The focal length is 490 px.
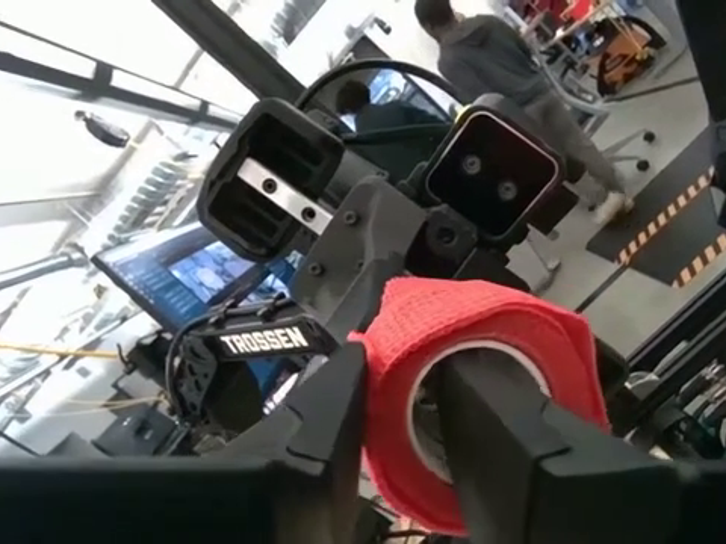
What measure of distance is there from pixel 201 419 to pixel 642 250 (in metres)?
2.454

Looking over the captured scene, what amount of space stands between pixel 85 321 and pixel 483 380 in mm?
5543

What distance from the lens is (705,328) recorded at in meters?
0.517

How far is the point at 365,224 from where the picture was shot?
18.4 centimetres

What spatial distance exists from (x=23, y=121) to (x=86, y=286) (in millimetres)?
2021

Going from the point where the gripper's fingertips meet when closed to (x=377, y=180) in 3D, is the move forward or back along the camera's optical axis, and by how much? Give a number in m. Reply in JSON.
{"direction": "forward", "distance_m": 0.077}

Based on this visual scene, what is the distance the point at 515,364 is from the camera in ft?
0.295

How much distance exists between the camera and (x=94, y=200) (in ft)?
14.330

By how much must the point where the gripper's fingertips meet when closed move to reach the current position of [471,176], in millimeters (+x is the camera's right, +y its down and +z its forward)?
(36, -61, 98)

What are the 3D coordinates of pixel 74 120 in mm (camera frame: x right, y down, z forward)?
(-2142, -1130, 3620)

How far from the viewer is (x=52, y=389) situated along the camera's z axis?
4621mm

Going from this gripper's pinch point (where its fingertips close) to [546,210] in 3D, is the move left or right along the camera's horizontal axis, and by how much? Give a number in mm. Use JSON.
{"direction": "right", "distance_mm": 67}

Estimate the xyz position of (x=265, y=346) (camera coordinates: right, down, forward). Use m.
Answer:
(-0.077, 0.059, 0.386)

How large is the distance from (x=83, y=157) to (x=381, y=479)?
4580 mm

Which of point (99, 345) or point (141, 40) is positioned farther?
point (99, 345)

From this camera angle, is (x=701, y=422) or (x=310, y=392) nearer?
(x=310, y=392)

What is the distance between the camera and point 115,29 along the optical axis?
10.059ft

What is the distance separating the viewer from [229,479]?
0.035m

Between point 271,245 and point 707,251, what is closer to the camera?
point 271,245

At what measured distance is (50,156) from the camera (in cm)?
364.9

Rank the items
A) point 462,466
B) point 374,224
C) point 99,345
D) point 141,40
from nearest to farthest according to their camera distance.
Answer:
point 462,466, point 374,224, point 141,40, point 99,345

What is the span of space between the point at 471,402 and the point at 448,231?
126 millimetres

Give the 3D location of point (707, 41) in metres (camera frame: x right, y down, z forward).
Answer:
(0.315, -0.211, 0.447)

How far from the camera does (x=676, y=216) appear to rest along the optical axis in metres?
2.347

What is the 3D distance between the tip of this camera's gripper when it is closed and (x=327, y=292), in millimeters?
84

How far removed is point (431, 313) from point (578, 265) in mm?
2915

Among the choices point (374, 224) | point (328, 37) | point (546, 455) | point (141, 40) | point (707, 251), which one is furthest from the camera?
point (328, 37)
